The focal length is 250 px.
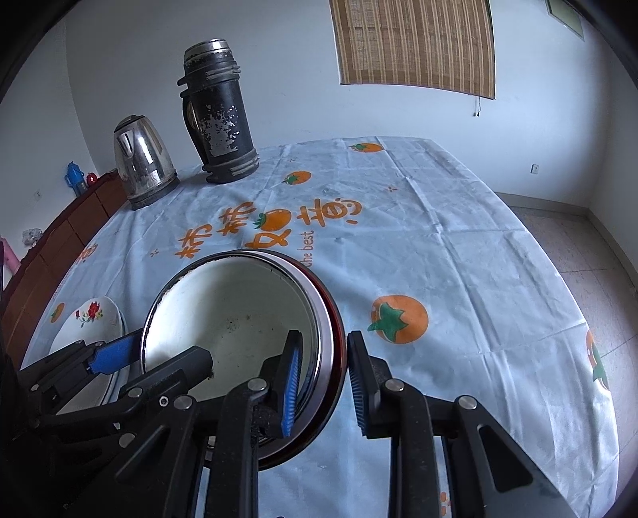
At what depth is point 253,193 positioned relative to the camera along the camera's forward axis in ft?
1.366

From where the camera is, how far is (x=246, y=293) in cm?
15.2

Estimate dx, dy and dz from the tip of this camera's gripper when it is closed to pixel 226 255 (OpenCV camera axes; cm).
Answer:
(-5.8, -4.8, 1.1)

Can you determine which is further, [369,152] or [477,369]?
[369,152]

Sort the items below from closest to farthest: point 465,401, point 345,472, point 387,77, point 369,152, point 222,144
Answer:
point 465,401 → point 345,472 → point 222,144 → point 369,152 → point 387,77

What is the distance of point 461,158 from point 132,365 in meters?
2.112

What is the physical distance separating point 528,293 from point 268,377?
0.918 feet

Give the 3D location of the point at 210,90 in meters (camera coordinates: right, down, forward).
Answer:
(-0.214, -0.355, 0.337)

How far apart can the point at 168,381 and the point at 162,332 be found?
5.2cm

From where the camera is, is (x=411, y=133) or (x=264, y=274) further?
(x=411, y=133)

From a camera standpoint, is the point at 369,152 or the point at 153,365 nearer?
the point at 153,365

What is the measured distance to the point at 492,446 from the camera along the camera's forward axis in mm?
46

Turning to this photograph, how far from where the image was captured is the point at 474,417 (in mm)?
56

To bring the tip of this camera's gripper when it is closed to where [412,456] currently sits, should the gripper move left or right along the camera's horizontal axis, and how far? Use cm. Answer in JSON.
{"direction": "right", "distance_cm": 2.2}

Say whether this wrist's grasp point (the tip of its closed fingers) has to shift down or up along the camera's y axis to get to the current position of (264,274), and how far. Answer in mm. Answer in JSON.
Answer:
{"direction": "up", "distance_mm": 37}

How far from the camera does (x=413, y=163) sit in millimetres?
455

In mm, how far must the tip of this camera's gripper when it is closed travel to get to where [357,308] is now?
99

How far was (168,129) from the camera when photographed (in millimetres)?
1444

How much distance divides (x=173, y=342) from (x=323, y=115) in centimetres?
173.0

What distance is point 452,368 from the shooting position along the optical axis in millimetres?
168

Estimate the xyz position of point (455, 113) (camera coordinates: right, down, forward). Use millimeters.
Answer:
(967, -1166, 1291)

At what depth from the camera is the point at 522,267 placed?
0.748 ft

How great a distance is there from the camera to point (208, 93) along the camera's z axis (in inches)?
13.36

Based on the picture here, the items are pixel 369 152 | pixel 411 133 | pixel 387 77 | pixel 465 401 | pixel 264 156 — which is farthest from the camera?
pixel 411 133

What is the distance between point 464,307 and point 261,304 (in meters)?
0.185

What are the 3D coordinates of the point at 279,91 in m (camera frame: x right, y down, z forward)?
(-0.282, -1.239, 1.306)

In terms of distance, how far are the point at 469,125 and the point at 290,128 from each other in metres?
1.335
